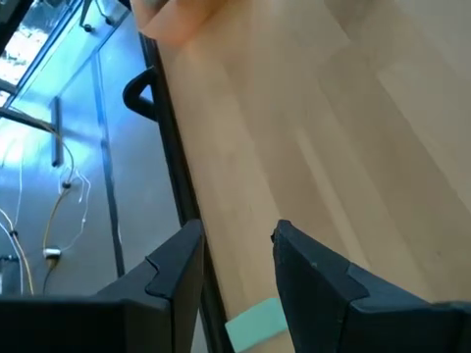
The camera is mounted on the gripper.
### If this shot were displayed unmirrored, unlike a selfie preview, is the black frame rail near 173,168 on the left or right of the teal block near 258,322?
Left.

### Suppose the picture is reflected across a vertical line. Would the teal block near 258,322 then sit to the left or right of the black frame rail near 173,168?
Left.

